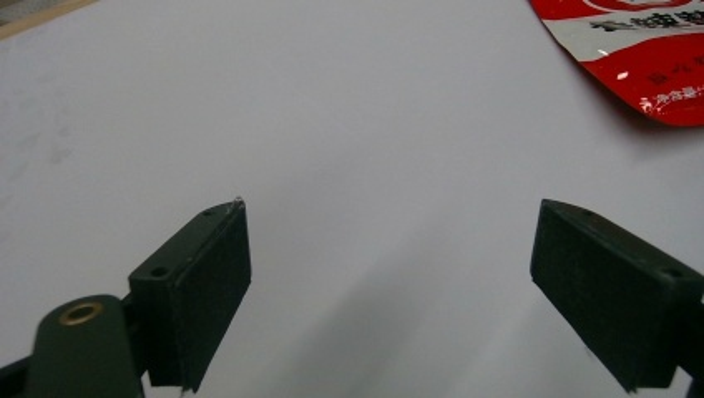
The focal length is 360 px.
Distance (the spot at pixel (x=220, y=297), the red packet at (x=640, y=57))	0.247 metres
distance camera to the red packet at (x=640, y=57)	0.200 metres
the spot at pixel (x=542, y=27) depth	0.249 metres
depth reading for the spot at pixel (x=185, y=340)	0.067 metres
